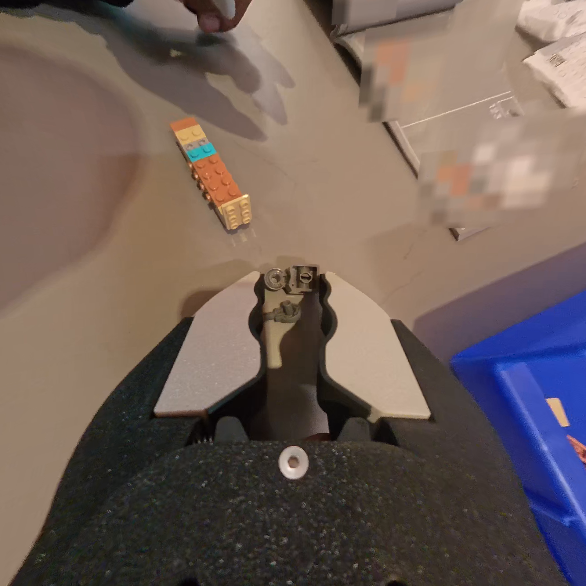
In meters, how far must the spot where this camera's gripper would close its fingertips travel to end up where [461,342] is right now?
0.115

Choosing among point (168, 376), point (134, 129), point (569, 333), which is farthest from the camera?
point (134, 129)

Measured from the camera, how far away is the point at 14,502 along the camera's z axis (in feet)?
0.370

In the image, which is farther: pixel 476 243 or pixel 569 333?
pixel 476 243

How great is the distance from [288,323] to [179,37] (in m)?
0.230

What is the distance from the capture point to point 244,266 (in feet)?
0.498

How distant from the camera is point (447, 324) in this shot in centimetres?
15.8

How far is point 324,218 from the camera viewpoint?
0.165 meters

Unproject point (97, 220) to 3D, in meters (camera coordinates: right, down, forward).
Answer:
(-0.118, -0.044, 0.148)

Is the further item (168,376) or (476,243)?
(476,243)

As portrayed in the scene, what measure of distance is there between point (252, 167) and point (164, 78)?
94 millimetres

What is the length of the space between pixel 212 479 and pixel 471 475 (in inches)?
2.09

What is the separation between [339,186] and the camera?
0.172 meters

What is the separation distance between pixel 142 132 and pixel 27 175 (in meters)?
0.072

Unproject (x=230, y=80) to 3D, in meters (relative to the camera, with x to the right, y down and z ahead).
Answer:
(-0.046, -0.157, 0.182)

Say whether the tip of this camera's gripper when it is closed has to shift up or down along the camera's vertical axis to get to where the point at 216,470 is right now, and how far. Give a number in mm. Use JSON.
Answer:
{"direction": "down", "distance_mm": 44}

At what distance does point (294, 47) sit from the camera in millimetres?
196

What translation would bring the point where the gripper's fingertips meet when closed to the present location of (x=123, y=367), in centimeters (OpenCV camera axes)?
(-9.0, 5.0, -1.3)

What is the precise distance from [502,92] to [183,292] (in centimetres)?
29.9

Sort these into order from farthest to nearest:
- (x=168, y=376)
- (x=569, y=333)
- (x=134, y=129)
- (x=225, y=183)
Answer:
(x=134, y=129) > (x=225, y=183) > (x=569, y=333) > (x=168, y=376)

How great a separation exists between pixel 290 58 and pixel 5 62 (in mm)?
194

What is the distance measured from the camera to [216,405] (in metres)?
0.064

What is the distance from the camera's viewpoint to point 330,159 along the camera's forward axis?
0.579 ft

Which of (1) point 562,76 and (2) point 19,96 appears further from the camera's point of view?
(1) point 562,76

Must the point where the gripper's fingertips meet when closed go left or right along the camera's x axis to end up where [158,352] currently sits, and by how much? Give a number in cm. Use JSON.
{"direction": "left", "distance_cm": 4.2}

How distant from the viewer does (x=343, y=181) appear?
0.570ft

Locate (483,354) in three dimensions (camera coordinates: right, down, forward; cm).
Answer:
(9.7, 3.1, 12.6)
